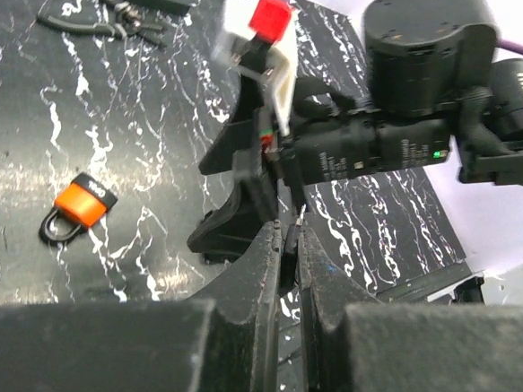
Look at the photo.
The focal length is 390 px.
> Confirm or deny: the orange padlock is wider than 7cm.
no
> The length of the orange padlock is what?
7.1cm
